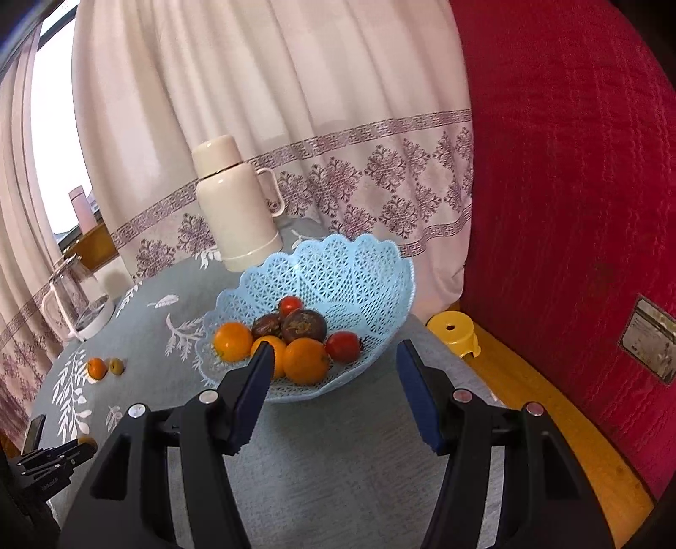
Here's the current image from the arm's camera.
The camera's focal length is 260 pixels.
Prompt: Which lies at the greater depth: the spot at <199, 223> or the spot at <367, 297>?
Response: The spot at <199, 223>

Prompt: Which lies at the greater depth: the spot at <461, 330> or the spot at <219, 433>?
Response: The spot at <461, 330>

Prompt: Which lies at the greater depth: the spot at <176, 341> or the spot at <192, 365>?
Response: The spot at <176, 341>

Prompt: I need to know: is the spot at <234, 207> over 20 cm from the camera? (yes/no)
Response: Yes

Prompt: Could you tell me how far apart the spot at <219, 433> and the spot at <192, 365> really are? Use cm.
Response: About 25 cm

